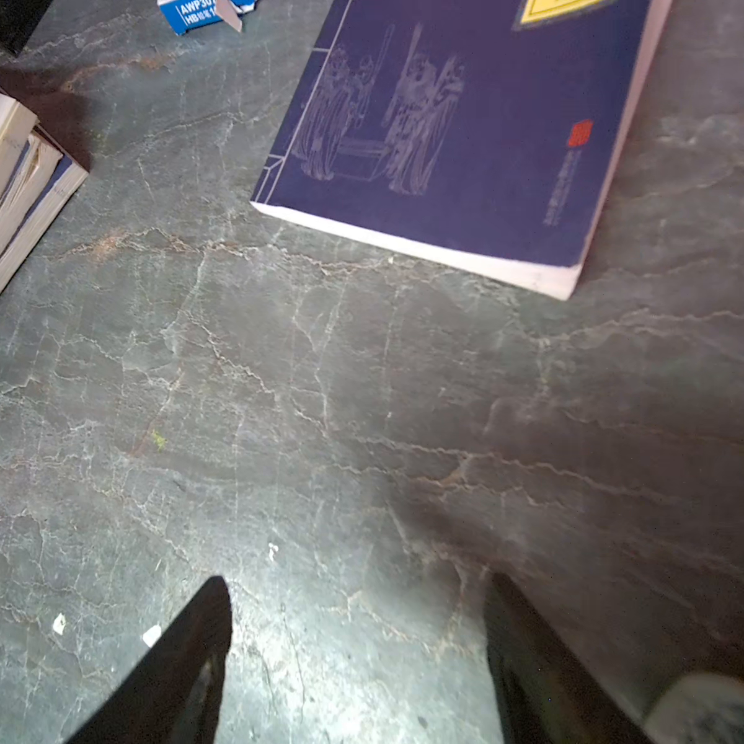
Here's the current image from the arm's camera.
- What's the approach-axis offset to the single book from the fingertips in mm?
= 106
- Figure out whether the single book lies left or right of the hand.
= right
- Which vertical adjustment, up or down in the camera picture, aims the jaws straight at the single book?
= up
